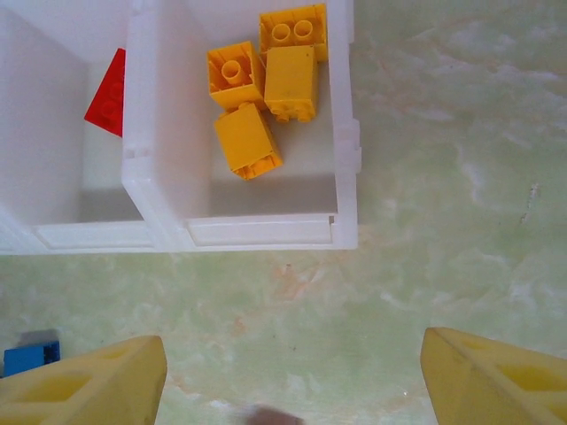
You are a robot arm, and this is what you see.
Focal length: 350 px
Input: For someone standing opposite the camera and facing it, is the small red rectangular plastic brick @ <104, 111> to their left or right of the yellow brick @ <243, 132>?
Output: Right
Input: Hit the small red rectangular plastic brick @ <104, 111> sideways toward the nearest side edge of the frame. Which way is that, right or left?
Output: Left
